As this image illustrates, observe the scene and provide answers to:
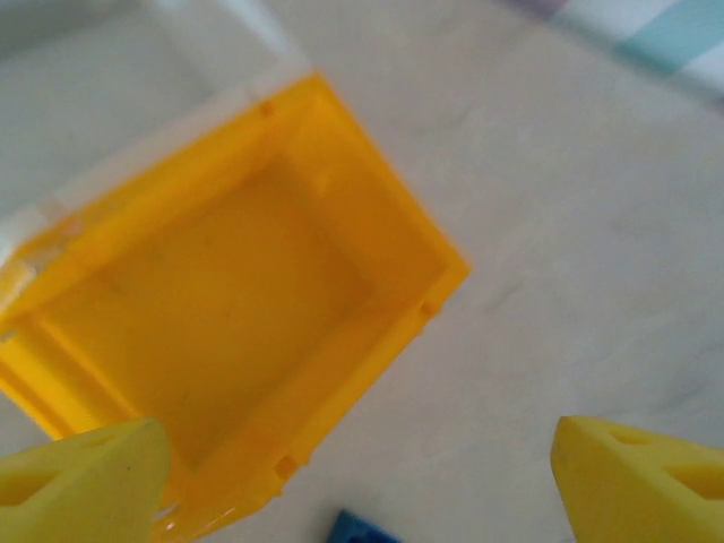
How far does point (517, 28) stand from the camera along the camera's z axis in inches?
15.33

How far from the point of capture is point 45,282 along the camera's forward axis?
0.533 ft

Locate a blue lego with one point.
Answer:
[362, 529]

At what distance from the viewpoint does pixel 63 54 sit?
0.774ft

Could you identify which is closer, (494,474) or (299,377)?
(299,377)

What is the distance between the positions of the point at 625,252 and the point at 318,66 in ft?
0.979

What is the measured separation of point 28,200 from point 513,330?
300 mm

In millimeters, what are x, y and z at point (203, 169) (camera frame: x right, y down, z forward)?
(-63, -43, 183)

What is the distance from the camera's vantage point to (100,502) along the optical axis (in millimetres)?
70

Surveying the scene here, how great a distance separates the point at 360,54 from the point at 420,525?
31.0 cm

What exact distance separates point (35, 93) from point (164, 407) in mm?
174

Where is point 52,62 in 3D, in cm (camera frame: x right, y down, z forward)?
(-16.0, -11.1, 23.3)

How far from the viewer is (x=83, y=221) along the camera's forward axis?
0.498 ft

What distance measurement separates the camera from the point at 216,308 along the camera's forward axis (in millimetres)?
238

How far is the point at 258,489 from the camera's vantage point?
161 mm

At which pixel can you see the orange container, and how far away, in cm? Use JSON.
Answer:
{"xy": [226, 306], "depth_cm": 24.0}

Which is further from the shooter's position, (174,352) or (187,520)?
(174,352)

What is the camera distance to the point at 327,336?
0.259 meters

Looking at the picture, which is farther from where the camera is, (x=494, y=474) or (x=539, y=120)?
(x=539, y=120)
